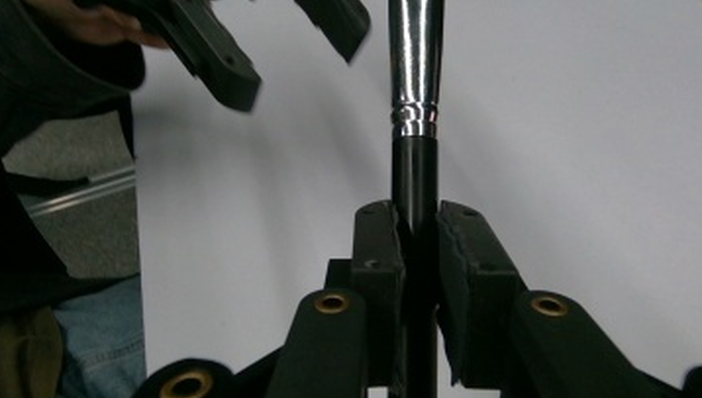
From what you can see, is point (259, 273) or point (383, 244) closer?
point (383, 244)

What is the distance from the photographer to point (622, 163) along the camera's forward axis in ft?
0.891

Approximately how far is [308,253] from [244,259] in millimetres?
42

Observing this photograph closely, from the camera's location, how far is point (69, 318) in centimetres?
39.8

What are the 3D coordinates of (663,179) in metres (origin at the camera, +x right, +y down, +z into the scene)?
(0.199, -0.012, 0.260)

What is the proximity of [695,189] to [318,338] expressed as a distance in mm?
291

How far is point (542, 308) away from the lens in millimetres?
66

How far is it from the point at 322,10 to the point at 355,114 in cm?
15.1

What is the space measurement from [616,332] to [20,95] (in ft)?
1.266

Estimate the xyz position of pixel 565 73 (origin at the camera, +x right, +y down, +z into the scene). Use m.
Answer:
(0.171, -0.100, 0.331)

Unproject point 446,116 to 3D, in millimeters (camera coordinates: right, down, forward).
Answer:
(73, -63, 322)

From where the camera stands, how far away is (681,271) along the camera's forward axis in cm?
22.4

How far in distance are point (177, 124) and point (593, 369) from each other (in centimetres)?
36.8

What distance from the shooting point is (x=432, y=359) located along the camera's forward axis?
0.085 m

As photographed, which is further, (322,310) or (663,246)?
(663,246)

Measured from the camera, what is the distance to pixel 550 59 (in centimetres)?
34.3

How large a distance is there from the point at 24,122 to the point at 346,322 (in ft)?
1.139

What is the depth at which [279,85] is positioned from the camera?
0.375 m

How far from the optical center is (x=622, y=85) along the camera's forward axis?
314 millimetres

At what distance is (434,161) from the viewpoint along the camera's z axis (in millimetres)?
90

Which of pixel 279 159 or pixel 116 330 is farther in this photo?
pixel 116 330

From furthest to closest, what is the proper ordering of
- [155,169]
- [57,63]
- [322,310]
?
[155,169], [57,63], [322,310]

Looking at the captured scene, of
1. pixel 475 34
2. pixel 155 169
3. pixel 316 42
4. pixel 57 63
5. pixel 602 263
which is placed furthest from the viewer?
pixel 316 42
